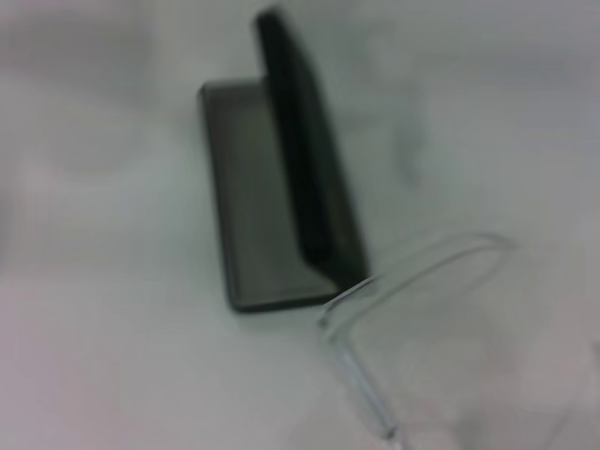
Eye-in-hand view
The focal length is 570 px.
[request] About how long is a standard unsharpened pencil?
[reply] A standard unsharpened pencil is about 19 centimetres long.
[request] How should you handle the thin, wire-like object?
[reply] Gently, with a light grip.
[request] If I drew a straight line from point <392, 432> to point <272, 269>, how long would it be (meters)?
[reply] 0.114 m
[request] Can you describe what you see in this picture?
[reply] A blurry view of a dark, open, hinged case-like object on a pale surface, with a thin, clear or silvery wire-like object beside it.
[request] What's the range from the camera to point <175, 233> (meters)?
[reply] 0.355 m
[request] distance from camera to the case @ <248, 197> (meters)?
[reply] 0.363 m
